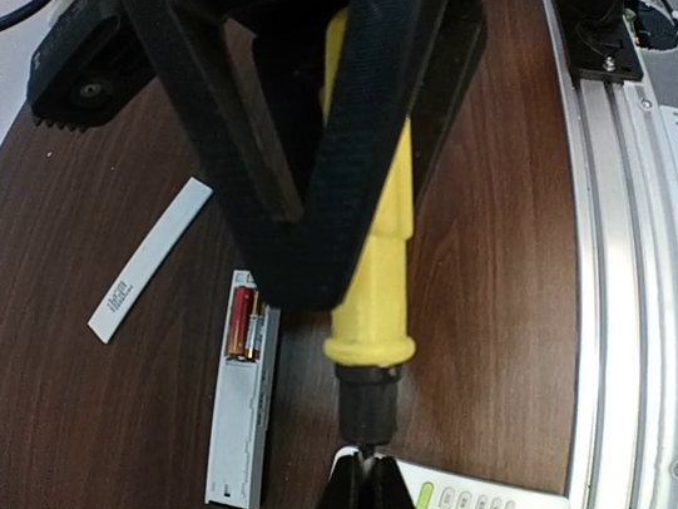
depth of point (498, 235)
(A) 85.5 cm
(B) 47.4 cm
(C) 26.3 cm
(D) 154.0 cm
(C)
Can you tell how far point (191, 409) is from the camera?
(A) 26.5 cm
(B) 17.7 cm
(A)
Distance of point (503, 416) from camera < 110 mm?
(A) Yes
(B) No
(B)
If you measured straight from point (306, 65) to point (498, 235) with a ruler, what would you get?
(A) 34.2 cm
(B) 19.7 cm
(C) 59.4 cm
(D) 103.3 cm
(B)
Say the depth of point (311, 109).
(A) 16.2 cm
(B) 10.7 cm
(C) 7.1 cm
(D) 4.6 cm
(B)
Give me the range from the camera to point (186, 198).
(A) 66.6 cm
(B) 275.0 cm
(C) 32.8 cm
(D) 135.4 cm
(C)
